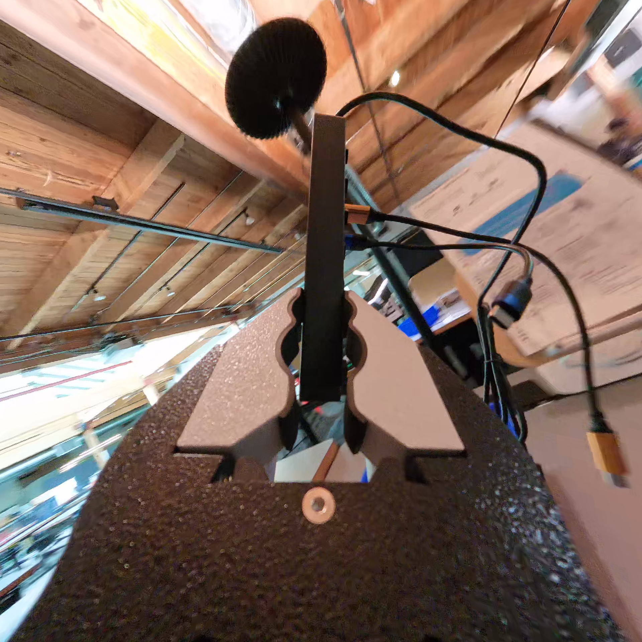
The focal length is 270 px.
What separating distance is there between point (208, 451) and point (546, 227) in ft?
2.12

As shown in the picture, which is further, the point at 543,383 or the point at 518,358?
the point at 543,383

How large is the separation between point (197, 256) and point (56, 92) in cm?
304.9

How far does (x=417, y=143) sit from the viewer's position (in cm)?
500.0

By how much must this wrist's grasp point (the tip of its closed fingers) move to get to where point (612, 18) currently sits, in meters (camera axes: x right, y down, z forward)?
(3.722, -3.852, 3.287)

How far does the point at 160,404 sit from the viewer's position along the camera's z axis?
7.3 centimetres

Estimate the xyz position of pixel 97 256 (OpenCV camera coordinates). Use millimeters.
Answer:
(-2922, -838, 3527)

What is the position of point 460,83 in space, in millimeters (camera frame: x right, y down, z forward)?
(2315, -3936, 4457)

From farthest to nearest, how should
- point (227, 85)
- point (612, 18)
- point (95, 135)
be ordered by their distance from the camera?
point (612, 18) > point (95, 135) > point (227, 85)

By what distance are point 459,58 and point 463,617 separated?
5.33m

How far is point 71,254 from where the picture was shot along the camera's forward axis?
3.05 m

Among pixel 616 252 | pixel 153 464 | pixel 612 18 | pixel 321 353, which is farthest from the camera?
pixel 612 18

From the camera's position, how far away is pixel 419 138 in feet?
16.29

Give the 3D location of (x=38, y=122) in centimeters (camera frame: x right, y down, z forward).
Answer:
(-207.1, -145.4, 197.3)

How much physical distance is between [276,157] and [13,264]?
3.07 m

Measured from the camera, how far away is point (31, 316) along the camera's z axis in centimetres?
347.8

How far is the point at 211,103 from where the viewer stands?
196.7 centimetres

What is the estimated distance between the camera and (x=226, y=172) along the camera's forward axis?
344.7cm

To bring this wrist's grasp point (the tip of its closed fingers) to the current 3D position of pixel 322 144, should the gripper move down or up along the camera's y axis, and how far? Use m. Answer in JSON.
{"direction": "up", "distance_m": 0.090}

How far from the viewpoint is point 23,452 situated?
4.36 m

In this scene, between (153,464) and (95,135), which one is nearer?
(153,464)

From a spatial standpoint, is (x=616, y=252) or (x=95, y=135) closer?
(x=616, y=252)

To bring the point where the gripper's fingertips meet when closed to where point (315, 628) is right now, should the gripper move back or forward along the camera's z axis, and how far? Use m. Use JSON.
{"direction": "back", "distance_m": 0.115}

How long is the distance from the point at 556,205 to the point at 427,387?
0.62 m

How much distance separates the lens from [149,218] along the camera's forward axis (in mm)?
3408

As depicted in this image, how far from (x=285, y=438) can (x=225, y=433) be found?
1.6 centimetres

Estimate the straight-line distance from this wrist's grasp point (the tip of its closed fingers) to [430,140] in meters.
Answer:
6.14
